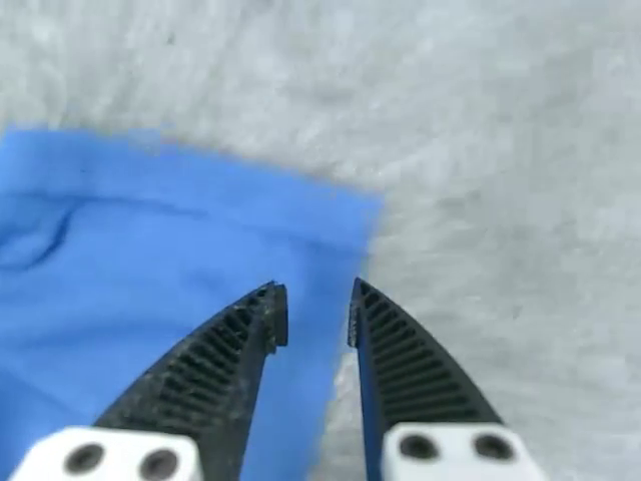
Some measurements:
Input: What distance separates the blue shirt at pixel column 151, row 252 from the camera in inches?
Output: 5.6
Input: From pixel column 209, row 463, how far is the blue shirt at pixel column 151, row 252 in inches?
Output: 3.1
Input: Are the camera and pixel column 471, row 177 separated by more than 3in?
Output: yes
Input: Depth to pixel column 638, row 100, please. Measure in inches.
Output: 6.5
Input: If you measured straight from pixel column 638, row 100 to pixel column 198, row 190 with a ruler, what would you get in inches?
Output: 6.2
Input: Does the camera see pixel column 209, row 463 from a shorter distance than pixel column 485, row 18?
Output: yes
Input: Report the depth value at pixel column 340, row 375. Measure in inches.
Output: 6.1
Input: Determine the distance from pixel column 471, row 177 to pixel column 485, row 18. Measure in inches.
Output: 2.0
